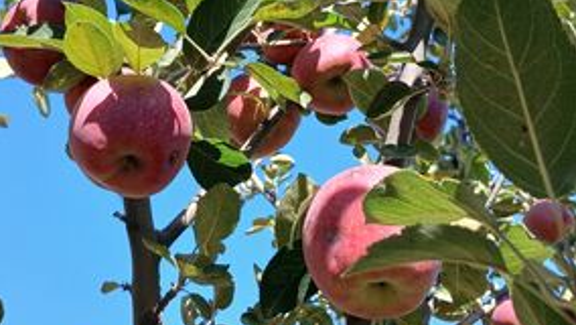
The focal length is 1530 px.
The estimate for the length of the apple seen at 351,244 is 8 cm.
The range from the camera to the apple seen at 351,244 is 83 cm.
